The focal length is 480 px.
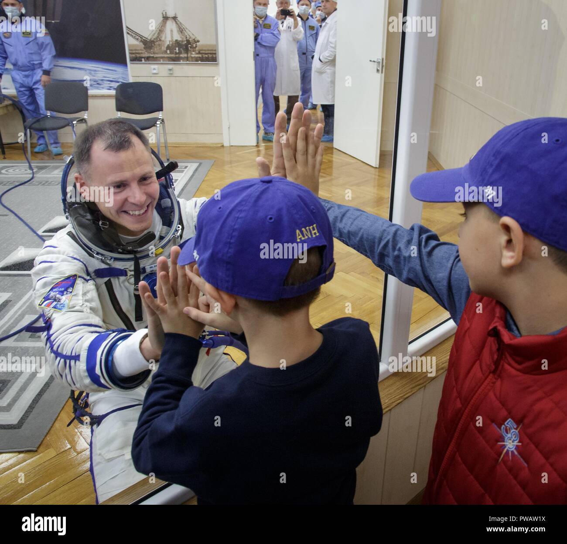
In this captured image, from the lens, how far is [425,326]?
5.19ft

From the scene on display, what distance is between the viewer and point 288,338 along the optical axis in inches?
27.5

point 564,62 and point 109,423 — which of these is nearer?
point 109,423

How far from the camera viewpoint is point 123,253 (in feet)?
3.74

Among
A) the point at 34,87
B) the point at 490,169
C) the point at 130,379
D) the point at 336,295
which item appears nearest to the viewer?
the point at 490,169

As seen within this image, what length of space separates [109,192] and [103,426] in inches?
22.0

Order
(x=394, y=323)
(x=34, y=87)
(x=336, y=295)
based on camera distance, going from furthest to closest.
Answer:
(x=34, y=87), (x=336, y=295), (x=394, y=323)

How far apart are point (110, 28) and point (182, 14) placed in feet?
2.58

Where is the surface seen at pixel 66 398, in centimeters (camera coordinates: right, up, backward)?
(-84, -49, -188)

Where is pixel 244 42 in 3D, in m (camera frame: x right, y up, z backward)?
(-0.42, 2.48, -5.21)

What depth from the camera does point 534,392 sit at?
74 cm

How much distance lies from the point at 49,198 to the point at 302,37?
3736mm

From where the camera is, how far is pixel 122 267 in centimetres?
115

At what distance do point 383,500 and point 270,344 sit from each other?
990mm

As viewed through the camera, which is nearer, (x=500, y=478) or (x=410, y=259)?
(x=500, y=478)

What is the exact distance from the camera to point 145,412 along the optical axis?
0.73 meters

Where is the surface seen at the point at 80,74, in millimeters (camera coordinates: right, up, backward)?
(-2239, 2186, -5355)

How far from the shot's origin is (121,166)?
1147 mm

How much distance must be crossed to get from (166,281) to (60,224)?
314 cm

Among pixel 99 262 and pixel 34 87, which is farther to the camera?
pixel 34 87

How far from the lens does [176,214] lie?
1.26 metres

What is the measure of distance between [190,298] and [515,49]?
4.25 feet

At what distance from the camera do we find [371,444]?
51.7 inches
